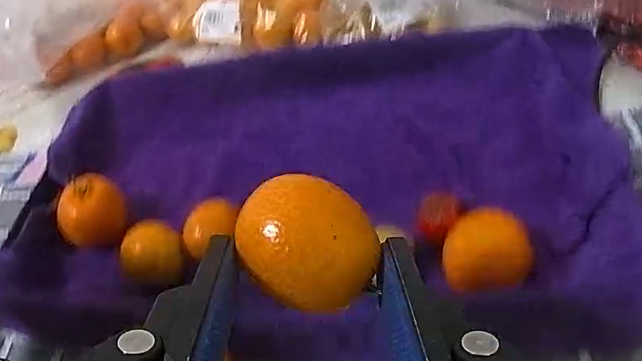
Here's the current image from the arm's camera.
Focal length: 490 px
How far away does the orange seen at column 305, row 239 sit from the point where this was shot, in centimeters? Answer in JSON. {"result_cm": 10.4}
How far away does the small red fruit seen at column 438, row 214 sit from the point where this was shot, in centimeters? Answer in JSON. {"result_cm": 22.0}
What width must the gripper clear to close on the orange seen at column 305, row 239, in centimeters? Answer in JSON. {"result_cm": 3.4}
Say how far the orange seen at column 305, row 239 is from the small red fruit seen at column 438, row 214. (in centimeters) Answer in JSON. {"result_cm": 13.2}
